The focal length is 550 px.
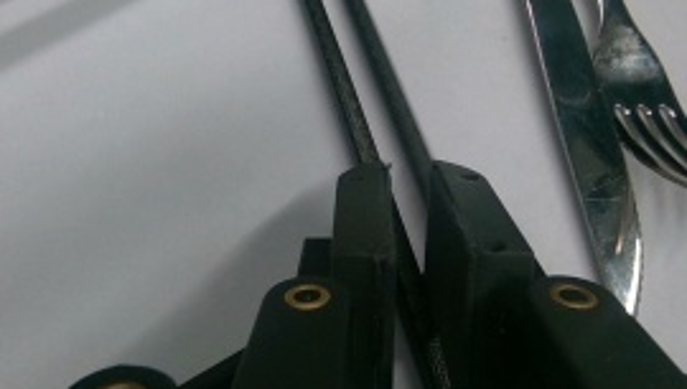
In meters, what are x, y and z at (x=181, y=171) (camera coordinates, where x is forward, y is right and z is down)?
(0.117, -0.034, -0.005)

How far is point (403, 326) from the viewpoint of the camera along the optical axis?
9.5 cm

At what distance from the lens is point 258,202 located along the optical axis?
0.384ft

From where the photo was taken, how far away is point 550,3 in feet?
0.47

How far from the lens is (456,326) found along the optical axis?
7.9 centimetres

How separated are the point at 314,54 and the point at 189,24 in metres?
0.03

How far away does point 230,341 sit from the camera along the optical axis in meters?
0.10

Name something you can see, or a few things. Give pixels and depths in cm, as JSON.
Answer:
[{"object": "white bench", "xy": [72, 186], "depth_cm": 11.3}]

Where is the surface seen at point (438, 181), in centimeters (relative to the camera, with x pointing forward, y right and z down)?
(9.2, 1.6, -0.2)

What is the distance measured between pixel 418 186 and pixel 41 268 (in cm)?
7.3

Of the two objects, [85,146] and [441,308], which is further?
[85,146]

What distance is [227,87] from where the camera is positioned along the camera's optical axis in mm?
127

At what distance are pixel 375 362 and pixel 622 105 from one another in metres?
0.10

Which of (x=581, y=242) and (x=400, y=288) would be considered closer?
(x=400, y=288)

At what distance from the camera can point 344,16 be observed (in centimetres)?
14.0

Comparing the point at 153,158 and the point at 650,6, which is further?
the point at 650,6

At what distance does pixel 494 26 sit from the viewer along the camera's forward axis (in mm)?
146

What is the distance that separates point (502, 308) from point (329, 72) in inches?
3.06
